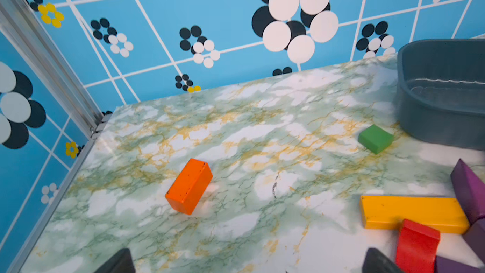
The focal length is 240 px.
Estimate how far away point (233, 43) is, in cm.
46.2
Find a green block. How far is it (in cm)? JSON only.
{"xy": [375, 138], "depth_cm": 31.3}
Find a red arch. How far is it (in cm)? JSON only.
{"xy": [417, 250], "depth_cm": 21.3}
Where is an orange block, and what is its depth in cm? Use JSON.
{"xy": [190, 186], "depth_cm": 29.0}
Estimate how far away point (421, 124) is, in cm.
29.5
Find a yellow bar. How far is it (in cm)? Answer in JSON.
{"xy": [412, 212], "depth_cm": 23.9}
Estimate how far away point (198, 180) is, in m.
0.299
